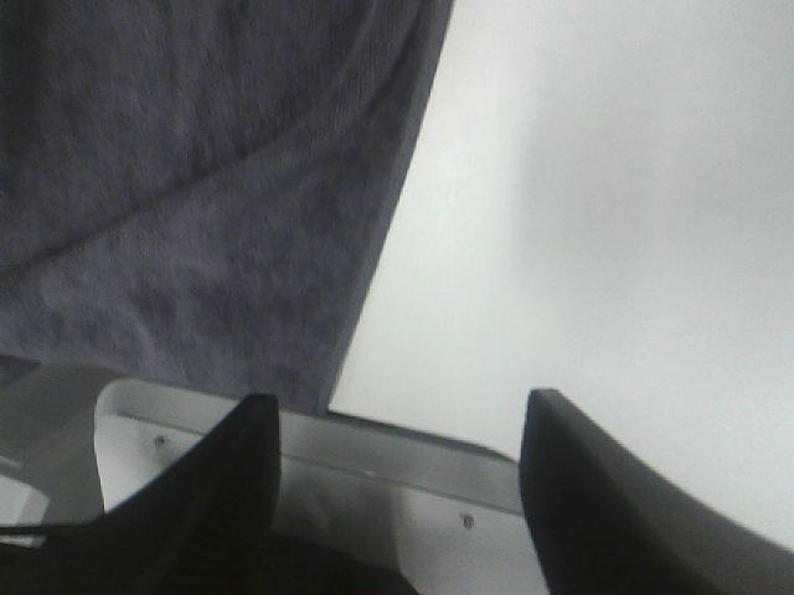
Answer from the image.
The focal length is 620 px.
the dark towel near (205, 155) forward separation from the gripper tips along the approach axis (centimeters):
14.6
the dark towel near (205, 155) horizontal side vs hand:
left
